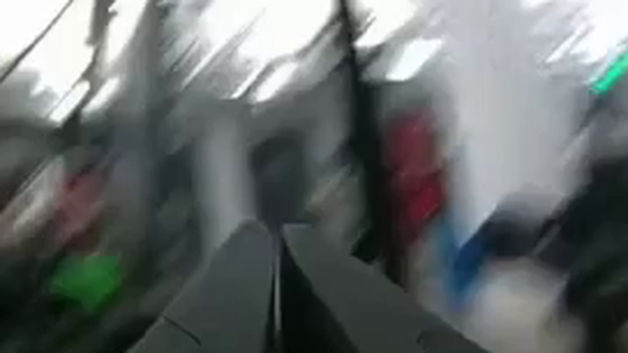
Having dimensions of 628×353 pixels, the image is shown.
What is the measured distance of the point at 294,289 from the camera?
9.0 cm

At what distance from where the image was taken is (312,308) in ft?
0.274

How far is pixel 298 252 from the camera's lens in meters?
0.095

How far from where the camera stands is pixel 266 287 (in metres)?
0.084

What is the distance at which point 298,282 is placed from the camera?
0.089 m
